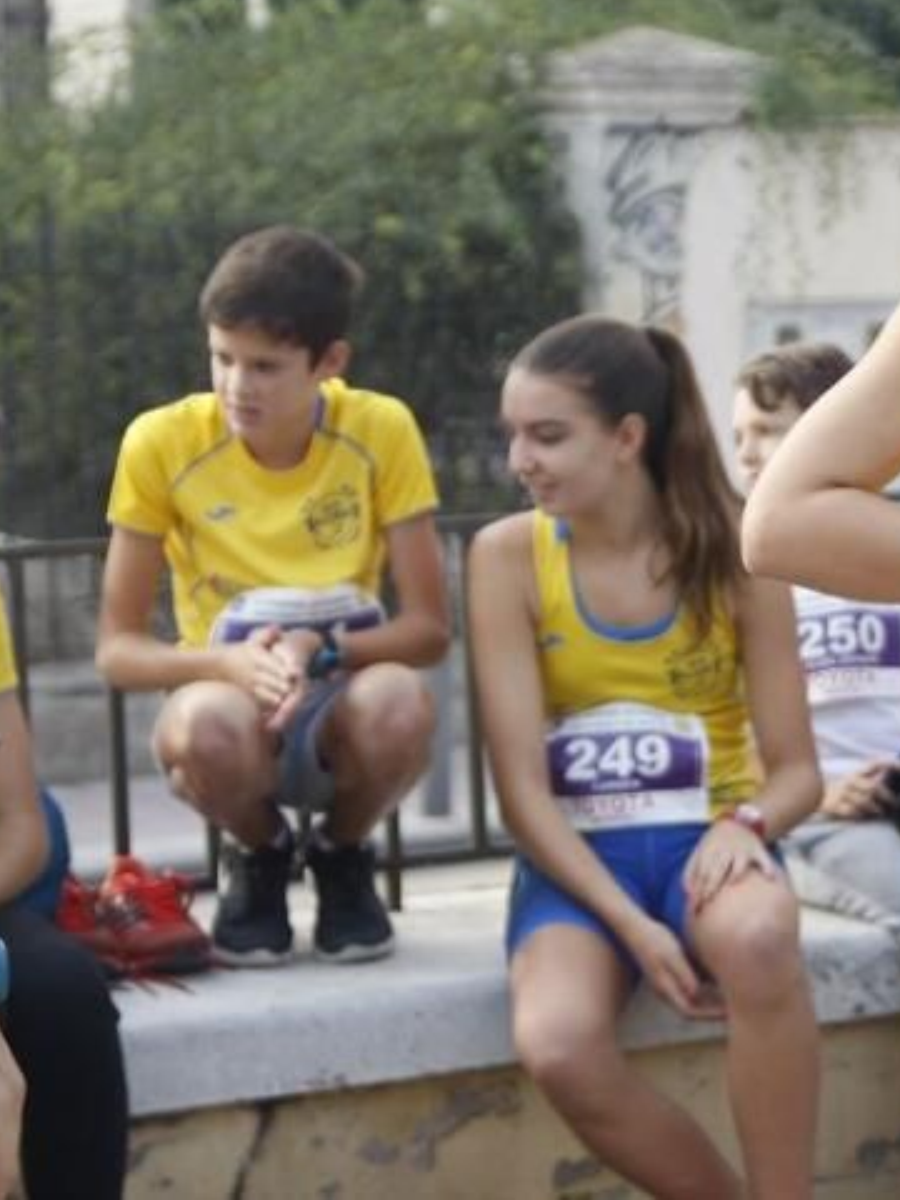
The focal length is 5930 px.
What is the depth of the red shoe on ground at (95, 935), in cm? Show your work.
Edges: (65, 876), (114, 981)
Real size ≈ 17.2 cm
Size in the image = √((114 − 65)² + (981 − 876)²) = 116 px
Distance from the camera = focal length × real size / size in the image = 5930 × 17.2 / 116 = 879.3 cm
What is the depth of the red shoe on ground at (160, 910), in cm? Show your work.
Edges: (134, 856), (134, 979)
Real size ≈ 18.6 cm
Size in the image = 979 − 856 = 123 px
Distance from the camera = focal length × real size / size in the image = 5930 × 18.6 / 123 = 896.7 cm
